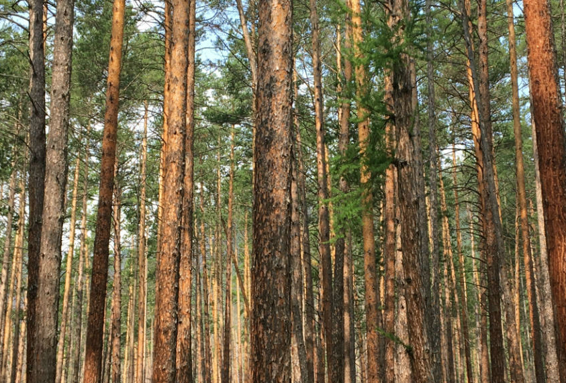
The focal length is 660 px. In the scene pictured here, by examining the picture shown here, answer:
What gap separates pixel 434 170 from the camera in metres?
13.7

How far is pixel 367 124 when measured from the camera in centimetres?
1092

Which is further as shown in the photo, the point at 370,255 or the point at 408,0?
the point at 370,255

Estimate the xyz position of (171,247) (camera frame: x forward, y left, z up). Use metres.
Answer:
(7.55, 1.26, -0.66)

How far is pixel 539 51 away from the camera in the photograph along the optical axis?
6573 millimetres

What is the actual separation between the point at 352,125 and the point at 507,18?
7.47 m

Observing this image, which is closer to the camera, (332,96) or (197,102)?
(332,96)

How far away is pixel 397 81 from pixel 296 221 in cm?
394

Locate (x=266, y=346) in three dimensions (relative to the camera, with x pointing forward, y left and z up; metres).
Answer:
(4.99, 0.13, -1.21)

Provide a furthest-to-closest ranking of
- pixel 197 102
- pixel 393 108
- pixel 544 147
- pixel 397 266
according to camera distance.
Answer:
pixel 197 102, pixel 397 266, pixel 393 108, pixel 544 147

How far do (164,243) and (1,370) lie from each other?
1901cm

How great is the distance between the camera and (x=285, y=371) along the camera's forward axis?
5.04 metres

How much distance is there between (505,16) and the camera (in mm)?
18570

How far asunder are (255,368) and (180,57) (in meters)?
4.43

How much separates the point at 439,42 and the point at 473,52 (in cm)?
745

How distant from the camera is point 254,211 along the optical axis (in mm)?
5559

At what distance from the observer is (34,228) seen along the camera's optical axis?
9.40m

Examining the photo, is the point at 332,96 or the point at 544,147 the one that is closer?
the point at 544,147

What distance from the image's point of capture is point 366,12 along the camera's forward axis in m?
9.95

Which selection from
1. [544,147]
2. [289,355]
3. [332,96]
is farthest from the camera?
[332,96]

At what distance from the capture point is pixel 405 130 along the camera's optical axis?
29.4 ft

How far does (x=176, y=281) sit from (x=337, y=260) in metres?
8.96

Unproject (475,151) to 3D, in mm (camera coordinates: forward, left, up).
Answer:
(15743, -4575, 883)
